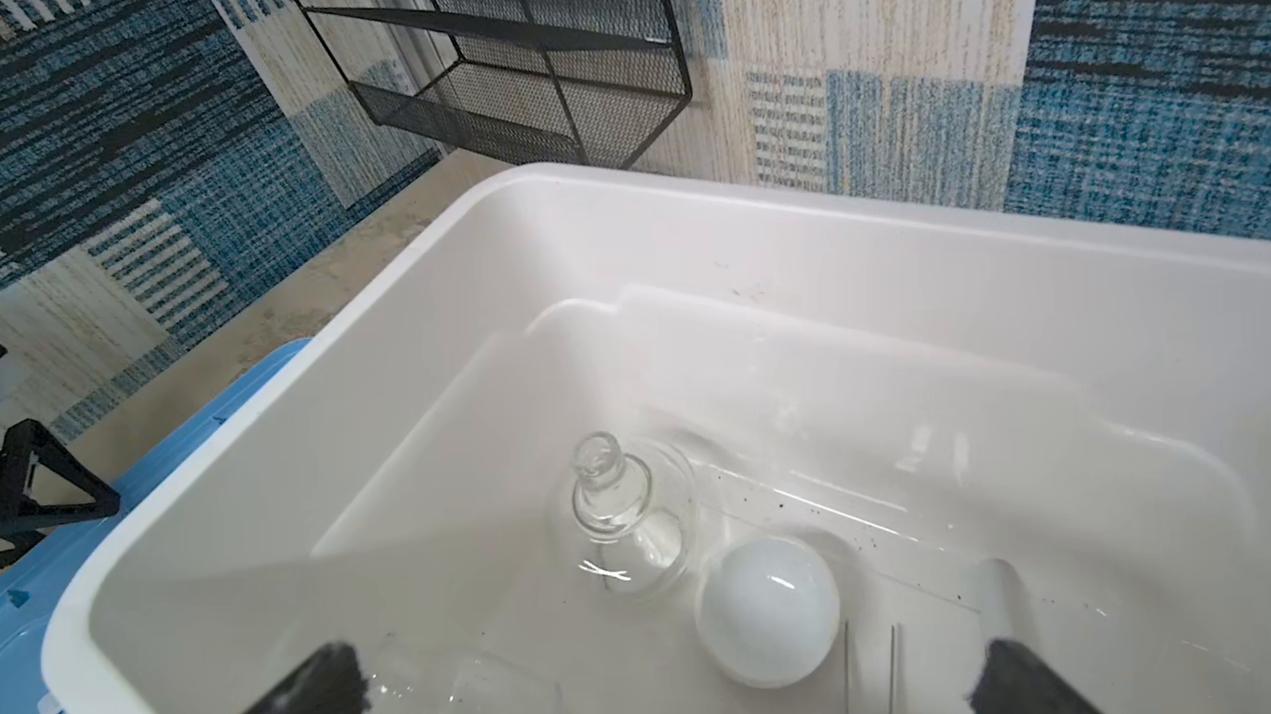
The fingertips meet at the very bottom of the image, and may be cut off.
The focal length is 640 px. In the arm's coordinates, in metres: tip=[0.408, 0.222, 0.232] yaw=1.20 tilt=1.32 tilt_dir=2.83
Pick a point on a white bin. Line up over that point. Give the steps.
White bin: at (755, 209)
Going straight down, the gripper lands: below the image
Error right in the image ≈ 0.027 m
Error up in the image ≈ 0.196 m
Image right, in the arm's axes = (cos(yaw), sin(yaw)) = (cos(1.20), sin(1.20)) = (0.362, 0.932)
Image up, in the arm's axes = (-sin(yaw), cos(yaw)) = (-0.932, 0.362)
Move = error right × image right + error up × image up = 0.027 × (0.362, 0.932) + 0.196 × (-0.932, 0.362) = (-0.173, 0.096) m
New position = tip + move = (0.408, 0.222) + (-0.173, 0.096) = (0.235, 0.318) m
Distance to move = √((-0.173)² + 0.096²) = 0.198 m
Lined up before the move (within 0.02 m)? 0.198 ≥ 0.02, so no
